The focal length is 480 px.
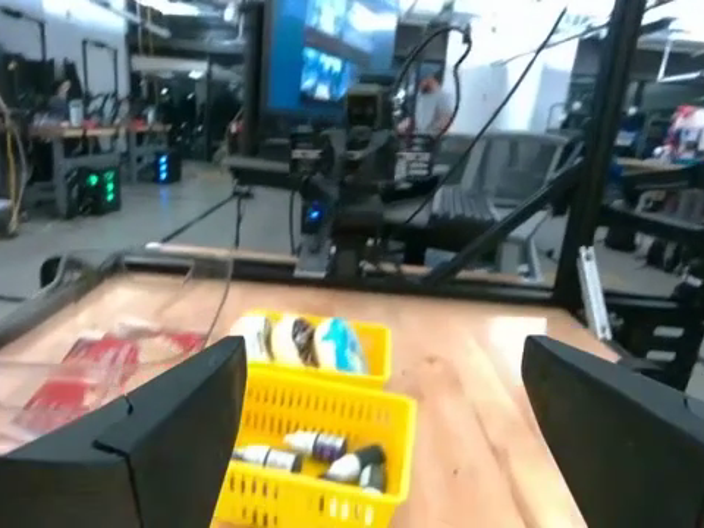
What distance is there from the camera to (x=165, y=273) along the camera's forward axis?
747mm

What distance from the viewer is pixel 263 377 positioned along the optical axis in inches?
15.12

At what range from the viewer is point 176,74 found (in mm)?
4601

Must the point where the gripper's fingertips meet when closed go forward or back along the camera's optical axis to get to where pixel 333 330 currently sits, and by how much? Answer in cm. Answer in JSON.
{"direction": "forward", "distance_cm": 31.7}

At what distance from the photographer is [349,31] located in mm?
1344

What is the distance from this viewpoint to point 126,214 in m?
4.07

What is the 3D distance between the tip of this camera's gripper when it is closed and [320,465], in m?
0.29

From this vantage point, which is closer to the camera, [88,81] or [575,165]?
[575,165]

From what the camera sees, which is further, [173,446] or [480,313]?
[480,313]

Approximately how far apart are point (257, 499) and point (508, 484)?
0.19 meters

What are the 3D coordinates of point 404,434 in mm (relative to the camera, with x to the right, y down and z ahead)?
(36, 120, 334)

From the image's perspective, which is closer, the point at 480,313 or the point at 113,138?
the point at 480,313

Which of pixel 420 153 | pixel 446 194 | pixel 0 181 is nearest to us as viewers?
pixel 420 153

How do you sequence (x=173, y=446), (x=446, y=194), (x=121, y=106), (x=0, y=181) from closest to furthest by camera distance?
(x=173, y=446) → (x=446, y=194) → (x=0, y=181) → (x=121, y=106)

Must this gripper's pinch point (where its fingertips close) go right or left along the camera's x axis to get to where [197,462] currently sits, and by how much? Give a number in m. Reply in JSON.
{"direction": "left", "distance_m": 0.033}

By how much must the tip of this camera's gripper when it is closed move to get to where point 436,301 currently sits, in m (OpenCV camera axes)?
(0.123, 0.038, 0.633)

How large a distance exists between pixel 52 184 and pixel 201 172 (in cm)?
140.8

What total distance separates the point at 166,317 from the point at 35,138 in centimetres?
409.1

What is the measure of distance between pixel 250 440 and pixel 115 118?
493.7 centimetres

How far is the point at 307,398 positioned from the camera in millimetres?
381

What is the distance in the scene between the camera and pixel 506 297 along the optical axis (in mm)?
772

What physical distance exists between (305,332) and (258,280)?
0.35 meters

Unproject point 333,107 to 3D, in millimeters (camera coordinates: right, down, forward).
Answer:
(-53, -434, 1324)

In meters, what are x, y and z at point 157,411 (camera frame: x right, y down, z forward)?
(-0.029, 0.022, 0.069)

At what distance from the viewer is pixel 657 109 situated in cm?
406.6

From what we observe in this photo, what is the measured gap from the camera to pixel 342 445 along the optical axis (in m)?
0.36

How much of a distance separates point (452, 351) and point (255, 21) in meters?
0.95
